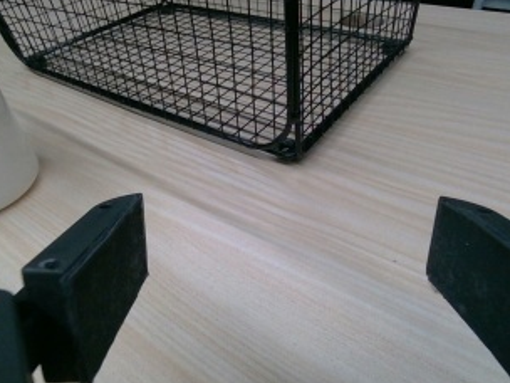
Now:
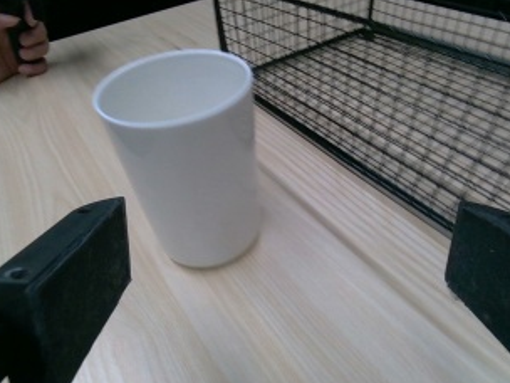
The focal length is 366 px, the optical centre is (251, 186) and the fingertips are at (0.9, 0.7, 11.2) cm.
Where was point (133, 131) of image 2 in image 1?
out of view
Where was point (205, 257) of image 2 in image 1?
out of view
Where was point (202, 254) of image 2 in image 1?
out of view
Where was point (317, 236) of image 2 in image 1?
[98, 167]
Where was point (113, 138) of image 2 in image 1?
out of view
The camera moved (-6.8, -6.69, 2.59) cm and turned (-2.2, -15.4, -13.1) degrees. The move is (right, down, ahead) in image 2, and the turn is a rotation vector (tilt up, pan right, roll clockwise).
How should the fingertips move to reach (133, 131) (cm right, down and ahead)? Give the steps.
Same point in image 1: out of view, so can't triangulate
Depth by eye: about 14.3 cm
Right of the camera = (x - centre x) * depth / focal length = (133 - 251) * 14.3 / 366 = -4.6 cm
Down from the camera = (y - centre y) * depth / focal length = (131 - 186) * 14.3 / 366 = -2.1 cm
From the fingertips = (right, down, depth) - fingertips = (-4.6, -2.1, 14.3) - (0.9, 0.7, 11.2) = (-5.5, -2.8, 3.1) cm
Is that point where the fingertips would close? no
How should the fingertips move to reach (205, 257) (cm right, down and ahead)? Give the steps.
Same point in image 1: out of view, so can't triangulate
Depth by eye: about 20.5 cm
Right of the camera = (x - centre x) * depth / focal length = (205 - 251) * 20.5 / 366 = -2.6 cm
Down from the camera = (y - centre y) * depth / focal length = (257 - 186) * 20.5 / 366 = 4.0 cm
From the fingertips = (right, down, depth) - fingertips = (-2.6, 4.0, 20.5) - (0.9, 0.7, 11.2) = (-3.5, 3.3, 9.3) cm
Is that point where the fingertips would close? no
